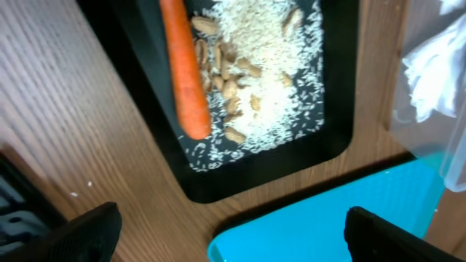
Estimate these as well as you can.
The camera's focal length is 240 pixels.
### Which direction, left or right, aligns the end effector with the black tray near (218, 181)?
Left

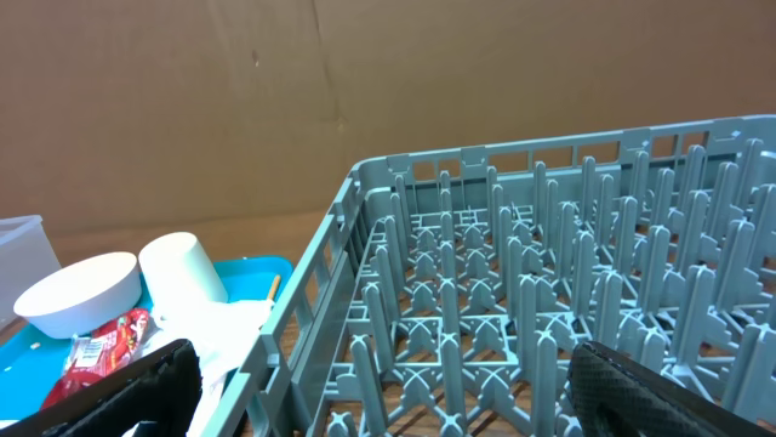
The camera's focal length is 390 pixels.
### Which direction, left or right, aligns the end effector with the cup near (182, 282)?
Left

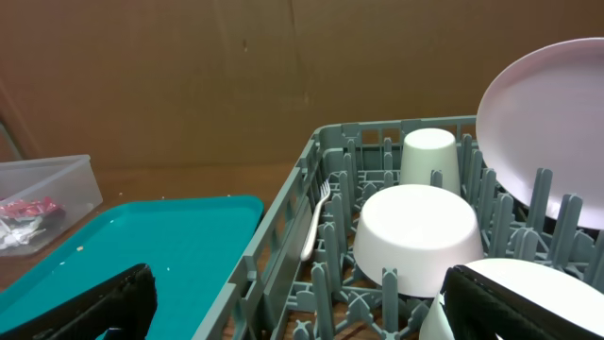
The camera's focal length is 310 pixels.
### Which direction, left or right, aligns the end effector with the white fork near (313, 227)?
Right

